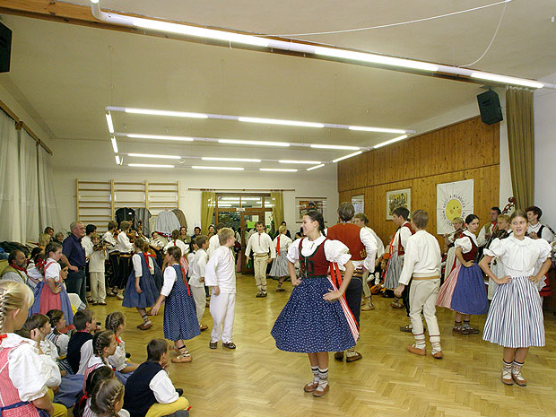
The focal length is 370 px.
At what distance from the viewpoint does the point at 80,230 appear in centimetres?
641

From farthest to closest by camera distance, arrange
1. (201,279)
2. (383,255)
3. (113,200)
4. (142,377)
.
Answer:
(113,200) → (383,255) → (201,279) → (142,377)

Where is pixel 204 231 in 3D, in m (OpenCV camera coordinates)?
(-2.36, 0.75, 11.83)

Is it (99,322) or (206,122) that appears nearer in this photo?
(99,322)

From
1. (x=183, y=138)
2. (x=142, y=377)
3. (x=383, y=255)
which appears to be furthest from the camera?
(x=183, y=138)

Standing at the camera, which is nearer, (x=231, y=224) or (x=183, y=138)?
(x=183, y=138)

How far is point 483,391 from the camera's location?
320 centimetres

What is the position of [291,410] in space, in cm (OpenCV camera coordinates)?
(11, 166, 300)

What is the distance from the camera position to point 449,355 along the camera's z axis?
4.09 m

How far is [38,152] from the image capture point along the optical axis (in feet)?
28.2

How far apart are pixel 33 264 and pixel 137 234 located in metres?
2.64

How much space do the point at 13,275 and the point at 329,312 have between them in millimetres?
3701

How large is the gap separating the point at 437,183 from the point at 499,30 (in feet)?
14.3

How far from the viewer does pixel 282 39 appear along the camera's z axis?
5072 mm

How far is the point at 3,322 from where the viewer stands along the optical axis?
1.69m

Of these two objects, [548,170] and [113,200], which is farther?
[113,200]

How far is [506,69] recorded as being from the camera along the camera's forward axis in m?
6.17

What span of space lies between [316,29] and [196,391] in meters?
4.47

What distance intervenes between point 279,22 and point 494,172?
526 cm

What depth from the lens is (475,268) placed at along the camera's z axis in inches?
184

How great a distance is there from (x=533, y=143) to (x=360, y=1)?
4.42 metres

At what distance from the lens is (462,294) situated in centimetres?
461

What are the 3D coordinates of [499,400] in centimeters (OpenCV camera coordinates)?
(187, 162, 302)
